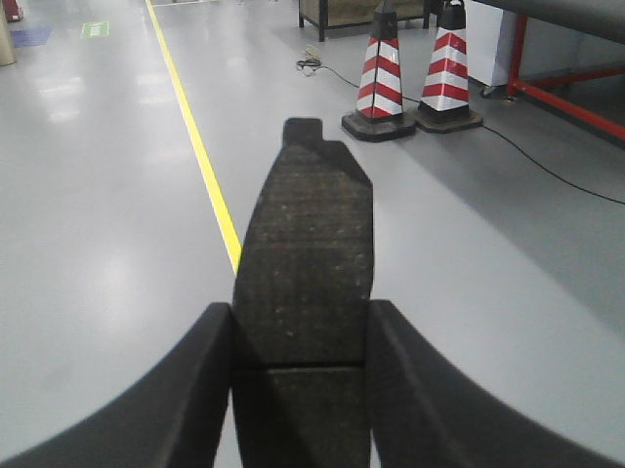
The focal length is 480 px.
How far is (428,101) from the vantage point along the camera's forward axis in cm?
273.0

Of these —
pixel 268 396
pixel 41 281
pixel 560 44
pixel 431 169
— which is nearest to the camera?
pixel 268 396

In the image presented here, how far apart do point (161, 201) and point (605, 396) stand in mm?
1739

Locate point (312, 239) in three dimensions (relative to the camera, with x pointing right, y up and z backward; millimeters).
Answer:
(3, -7, -125)

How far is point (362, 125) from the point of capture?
2616 millimetres

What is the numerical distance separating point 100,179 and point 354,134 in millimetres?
1317

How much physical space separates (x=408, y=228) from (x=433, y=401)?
1875 millimetres

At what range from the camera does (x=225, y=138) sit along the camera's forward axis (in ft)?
8.73

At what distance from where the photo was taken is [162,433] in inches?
2.83

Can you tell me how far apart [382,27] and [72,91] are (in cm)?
230.7

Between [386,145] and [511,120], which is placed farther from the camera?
[511,120]

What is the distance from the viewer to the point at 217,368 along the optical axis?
0.342 ft

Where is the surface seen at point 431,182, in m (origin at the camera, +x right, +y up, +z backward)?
(0.594, 0.139, -2.202)

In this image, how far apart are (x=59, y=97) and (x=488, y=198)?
2.90 metres

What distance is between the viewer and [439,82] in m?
2.61

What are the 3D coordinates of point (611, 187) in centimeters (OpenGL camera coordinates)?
(133.4, 11.0, -208.5)

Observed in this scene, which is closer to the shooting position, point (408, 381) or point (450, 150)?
point (408, 381)

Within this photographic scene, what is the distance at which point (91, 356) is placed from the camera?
4.658ft

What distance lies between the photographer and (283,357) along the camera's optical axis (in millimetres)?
118

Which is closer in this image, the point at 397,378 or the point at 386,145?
the point at 397,378

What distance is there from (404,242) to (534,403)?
2.390 ft

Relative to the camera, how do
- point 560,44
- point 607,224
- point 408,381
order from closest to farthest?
point 408,381
point 607,224
point 560,44

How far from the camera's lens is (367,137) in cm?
256.8
